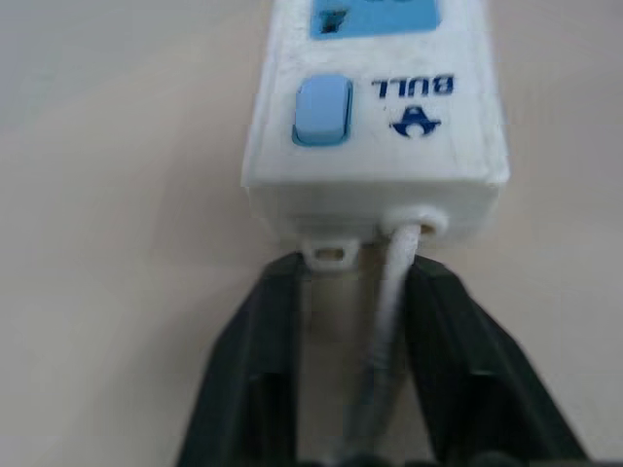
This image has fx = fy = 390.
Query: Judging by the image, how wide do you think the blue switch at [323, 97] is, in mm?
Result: 13 millimeters.
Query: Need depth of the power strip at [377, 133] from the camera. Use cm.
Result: 9.0 centimeters.
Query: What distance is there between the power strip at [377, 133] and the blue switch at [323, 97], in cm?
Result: 1.6 centimeters.
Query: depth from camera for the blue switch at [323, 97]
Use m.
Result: 0.093 meters.
